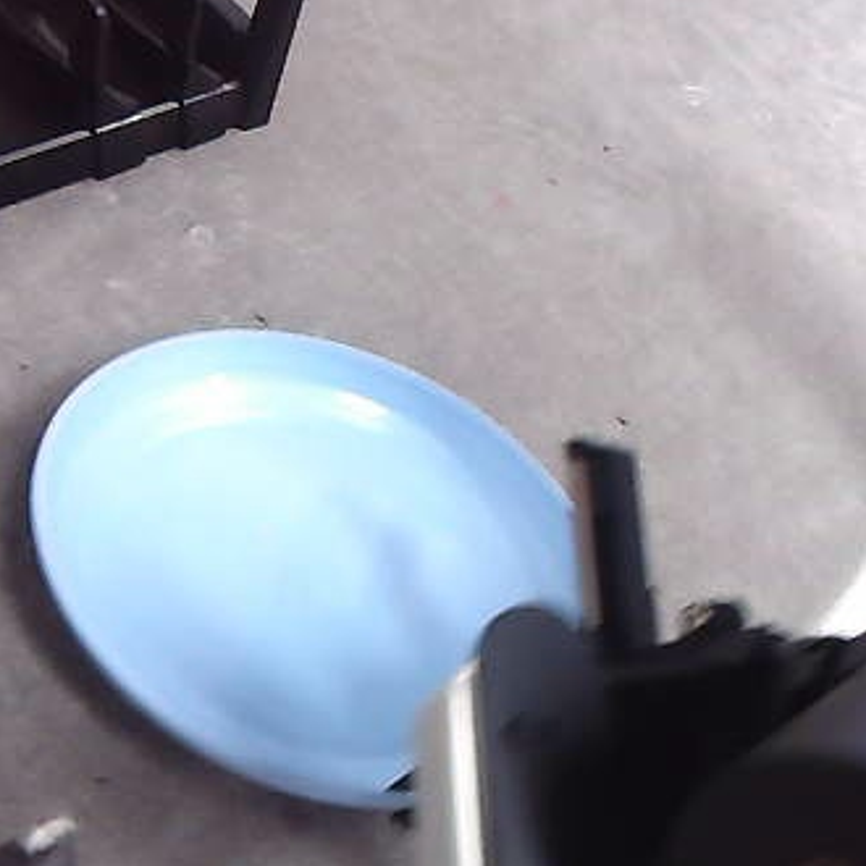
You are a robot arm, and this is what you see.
Prompt: Does the ray from the fingers go within 2 inches of the blue plate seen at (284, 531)? (Y/N)
Response: N.

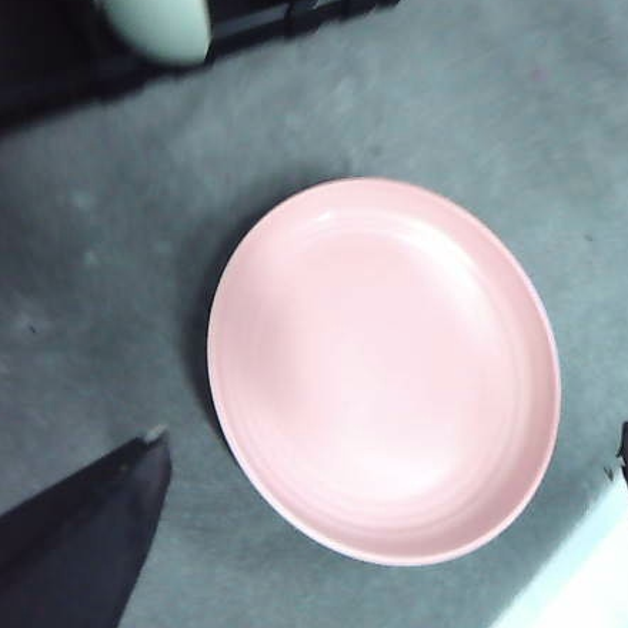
Prompt: Does the ray from the fingers go within 2 inches of the pink plate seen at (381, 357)? (Y/N)
Response: N.

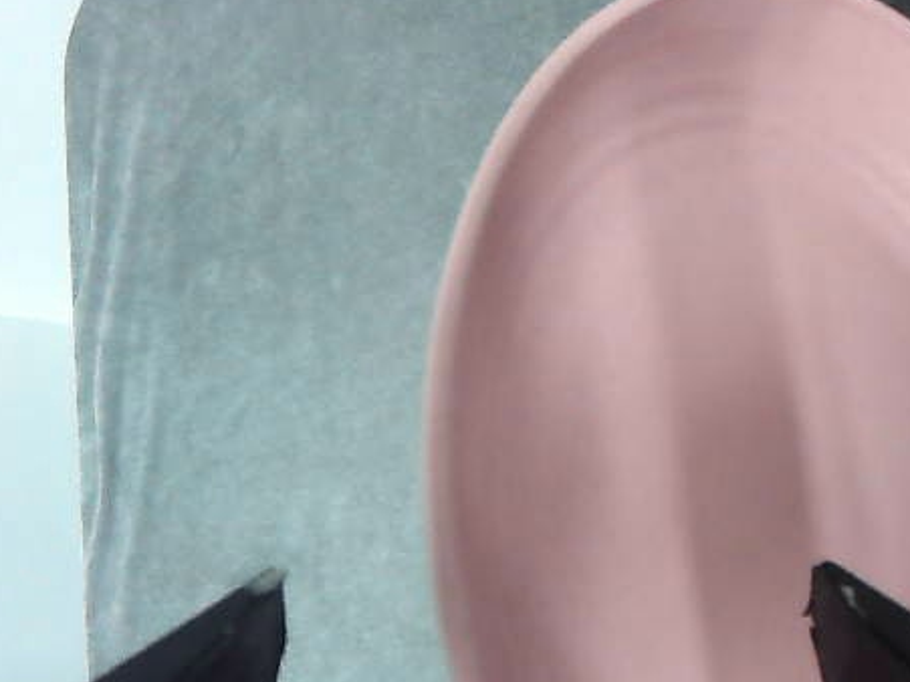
Prompt: Does the ray from the fingers go within 0.97 inches of the pink plate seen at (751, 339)? (Y/N)
Response: N.

